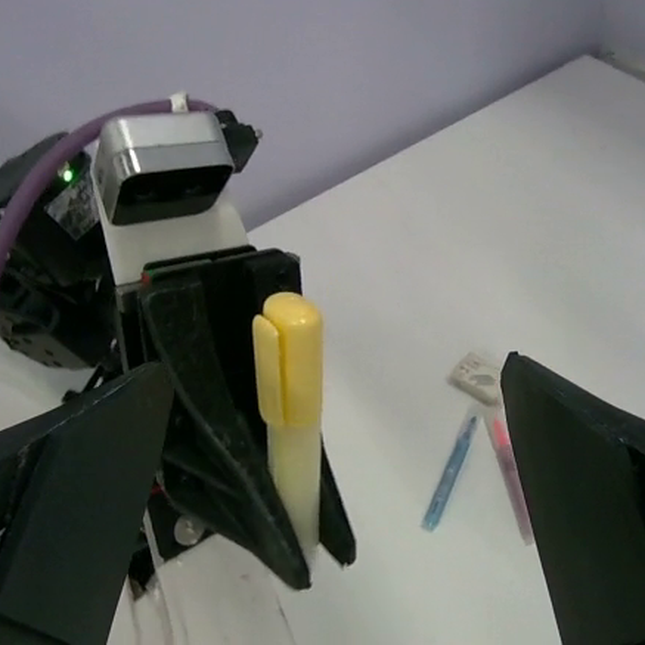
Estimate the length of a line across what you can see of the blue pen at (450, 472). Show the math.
Physical size ≈ 11.4 cm
Endpoints: (427, 530), (476, 410)
Apparent size = √((476 - 427)² + (530 - 410)²) = 130 px
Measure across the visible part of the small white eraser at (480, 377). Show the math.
Physical size ≈ 3.3 cm
Endpoints: (471, 394), (489, 364)
Apparent size = √((489 - 471)² + (394 - 364)²) = 35 px
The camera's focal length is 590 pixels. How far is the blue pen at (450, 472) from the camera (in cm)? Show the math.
Distance = focal length × physical size / apparent size = 590 × 11.4 / 130 = 51.7 cm
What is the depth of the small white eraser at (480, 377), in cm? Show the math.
Distance = focal length × physical size / apparent size = 590 × 3.3 / 35 = 55.6 cm
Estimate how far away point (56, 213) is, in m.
0.260
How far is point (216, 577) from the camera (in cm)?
48.5
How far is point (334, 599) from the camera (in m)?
0.454
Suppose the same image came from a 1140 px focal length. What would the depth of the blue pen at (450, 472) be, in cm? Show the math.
Distance = focal length × physical size / apparent size = 1140 × 11.4 / 130 = 100.0 cm
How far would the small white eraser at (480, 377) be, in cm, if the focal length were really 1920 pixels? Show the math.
Distance = focal length × physical size / apparent size = 1920 × 3.3 / 35 = 181.0 cm
